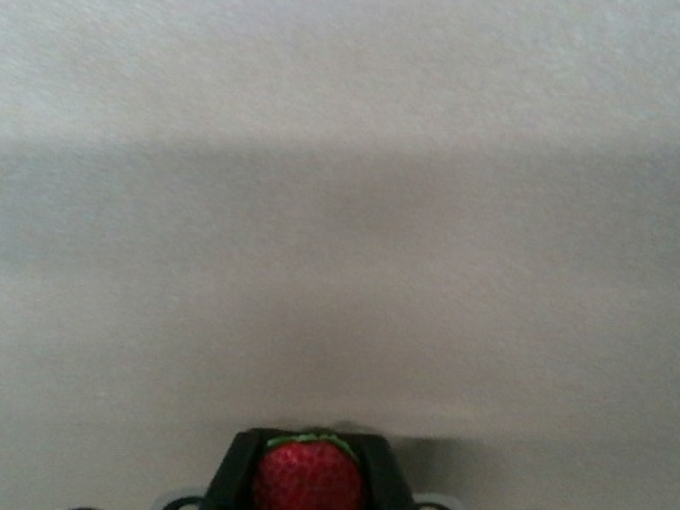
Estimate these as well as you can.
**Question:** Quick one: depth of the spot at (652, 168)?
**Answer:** 12.7 centimetres.

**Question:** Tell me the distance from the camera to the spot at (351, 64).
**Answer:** 13.0 centimetres.

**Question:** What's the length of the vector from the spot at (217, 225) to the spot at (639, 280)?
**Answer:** 10.1 centimetres.

